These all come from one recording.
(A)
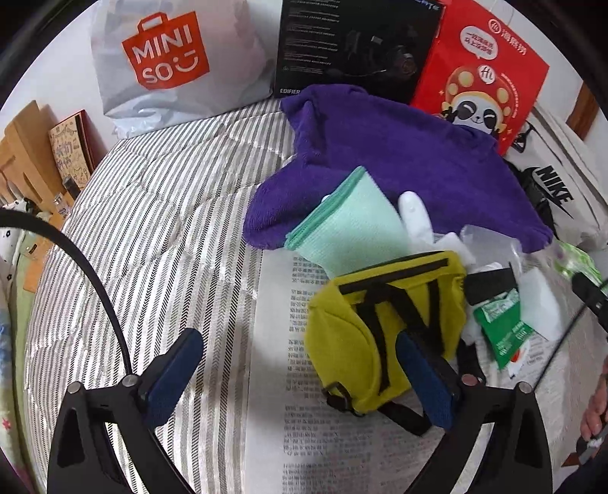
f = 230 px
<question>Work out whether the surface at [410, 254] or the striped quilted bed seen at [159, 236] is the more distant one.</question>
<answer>the striped quilted bed seen at [159, 236]</answer>
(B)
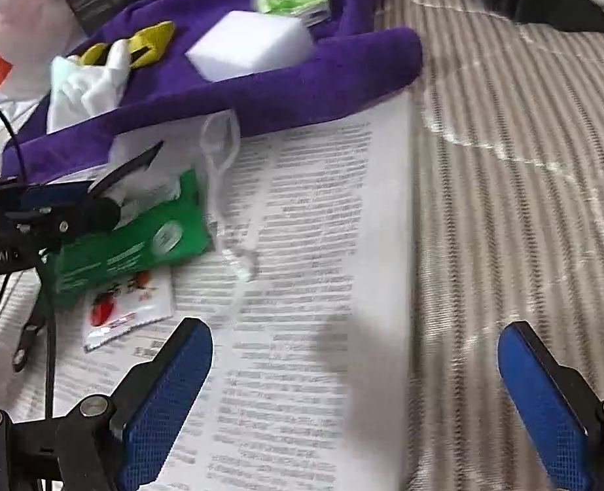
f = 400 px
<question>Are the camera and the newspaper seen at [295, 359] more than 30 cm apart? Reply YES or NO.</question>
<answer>NO</answer>
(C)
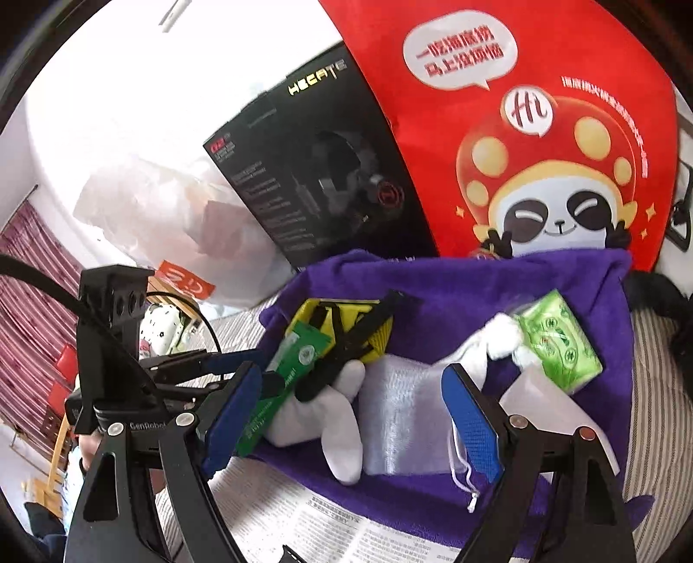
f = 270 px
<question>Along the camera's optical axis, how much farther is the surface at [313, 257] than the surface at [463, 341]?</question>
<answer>approximately 13.2 cm</answer>
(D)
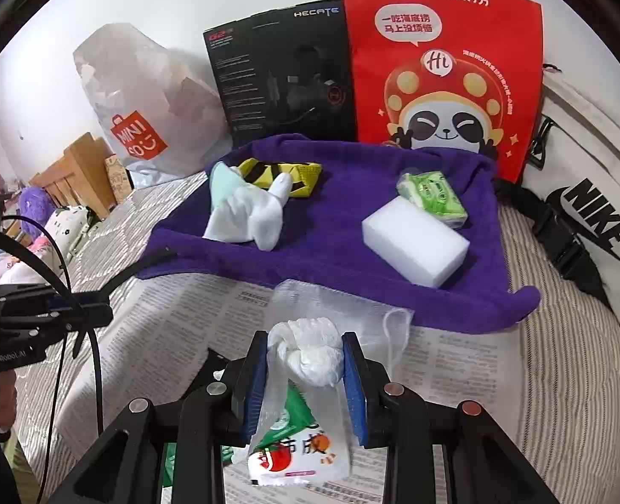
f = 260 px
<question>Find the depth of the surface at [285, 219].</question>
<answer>approximately 27.7 cm</answer>
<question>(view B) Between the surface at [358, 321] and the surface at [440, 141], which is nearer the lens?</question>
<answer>the surface at [358, 321]</answer>
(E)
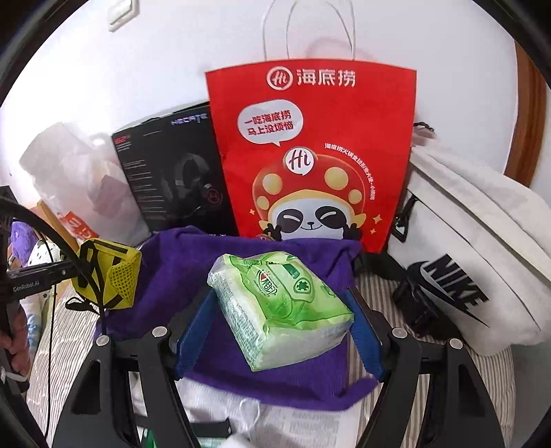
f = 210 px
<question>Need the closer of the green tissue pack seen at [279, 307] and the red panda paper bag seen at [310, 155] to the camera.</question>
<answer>the green tissue pack</answer>
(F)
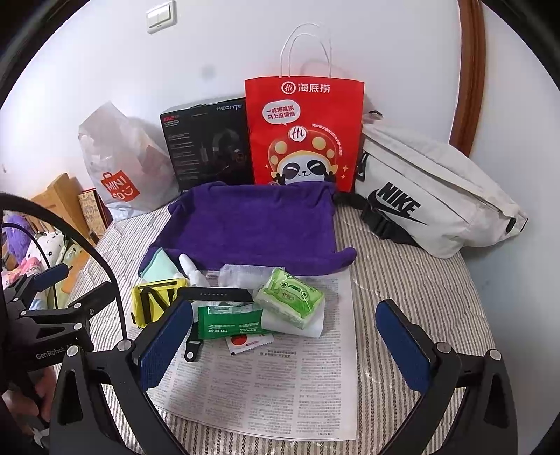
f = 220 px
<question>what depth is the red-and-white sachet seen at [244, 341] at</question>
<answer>approximately 26.5 cm</answer>
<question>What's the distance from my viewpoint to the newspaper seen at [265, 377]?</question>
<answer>approximately 23.1 cm</answer>
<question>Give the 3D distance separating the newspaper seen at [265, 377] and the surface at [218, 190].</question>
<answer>approximately 40.3 cm</answer>
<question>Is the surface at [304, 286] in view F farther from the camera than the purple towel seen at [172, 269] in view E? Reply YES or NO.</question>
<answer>NO</answer>
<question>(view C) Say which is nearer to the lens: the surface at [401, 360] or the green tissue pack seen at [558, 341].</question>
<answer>the green tissue pack seen at [558, 341]</answer>
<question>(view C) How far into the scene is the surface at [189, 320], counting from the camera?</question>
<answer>approximately 101.9 cm</answer>
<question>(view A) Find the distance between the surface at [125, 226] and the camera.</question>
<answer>approximately 16.1 cm</answer>
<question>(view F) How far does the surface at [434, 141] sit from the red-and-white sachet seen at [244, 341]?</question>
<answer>approximately 45.2 cm</answer>
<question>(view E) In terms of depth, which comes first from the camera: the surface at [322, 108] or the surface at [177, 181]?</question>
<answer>the surface at [322, 108]</answer>
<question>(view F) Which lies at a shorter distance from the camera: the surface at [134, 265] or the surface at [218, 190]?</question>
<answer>the surface at [134, 265]</answer>
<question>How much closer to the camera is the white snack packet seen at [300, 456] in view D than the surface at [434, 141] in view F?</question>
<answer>16.5 cm</answer>
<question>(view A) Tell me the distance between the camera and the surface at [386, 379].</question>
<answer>approximately 10.6 cm</answer>
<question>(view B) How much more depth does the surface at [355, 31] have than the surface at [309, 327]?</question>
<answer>approximately 4.8 cm</answer>
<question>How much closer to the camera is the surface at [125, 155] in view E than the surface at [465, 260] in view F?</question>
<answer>8.1 cm</answer>
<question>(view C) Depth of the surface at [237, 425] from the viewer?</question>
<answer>approximately 8.3 cm</answer>
